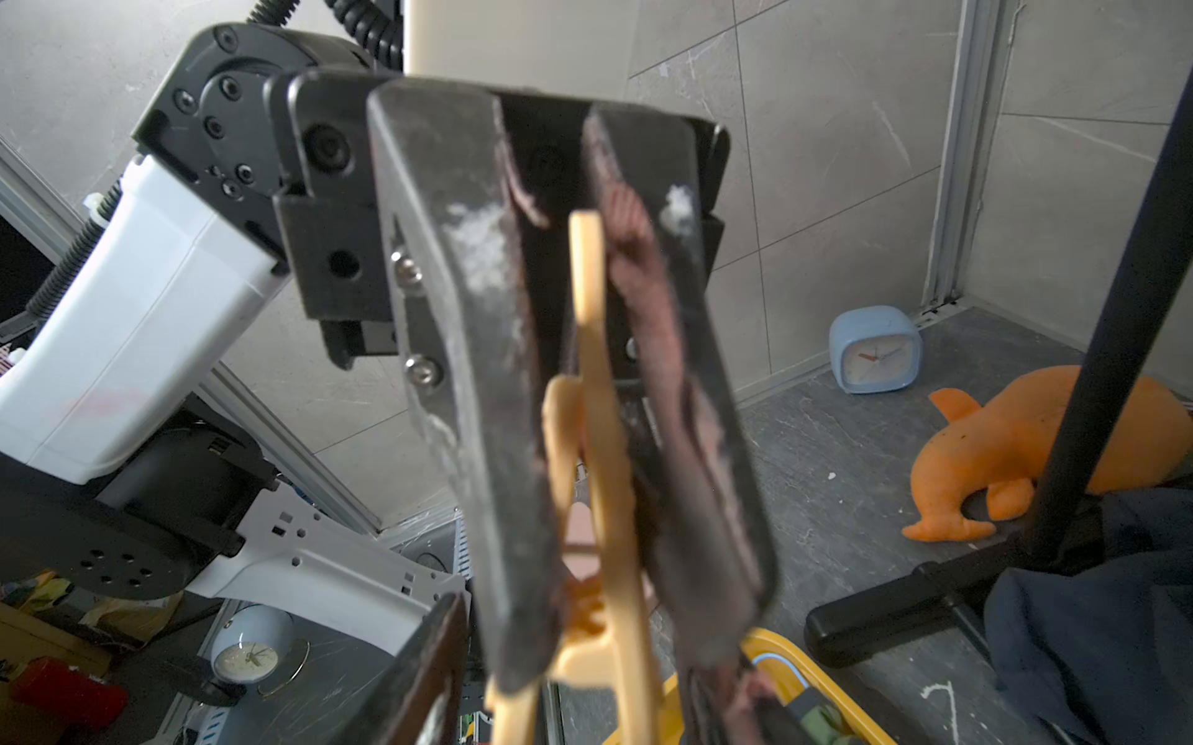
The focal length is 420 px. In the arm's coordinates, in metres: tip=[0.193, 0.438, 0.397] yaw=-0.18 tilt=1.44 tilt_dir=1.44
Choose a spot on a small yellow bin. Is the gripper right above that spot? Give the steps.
Small yellow bin: at (772, 650)
Spot straight below the gripper: below the picture
Offset right in the picture ≈ 0.062 m
Offset up in the picture ≈ 0.111 m
Picture right, in the arm's axes = (cos(yaw), sin(yaw)) = (cos(-0.18), sin(-0.18)) = (0.984, -0.179)
Picture up, in the arm's axes = (-sin(yaw), cos(yaw)) = (0.179, 0.984)
Move = offset right · picture right + offset up · picture up = 0.062 · (0.984, -0.179) + 0.111 · (0.179, 0.984) = (0.081, 0.098) m
New position = tip + move = (0.193, 0.438) + (0.081, 0.098) = (0.274, 0.536) m
Distance to move = √(0.081² + 0.098²) = 0.127 m
Lined up (within 0.02 m)? 0.127 ≥ 0.02, so no
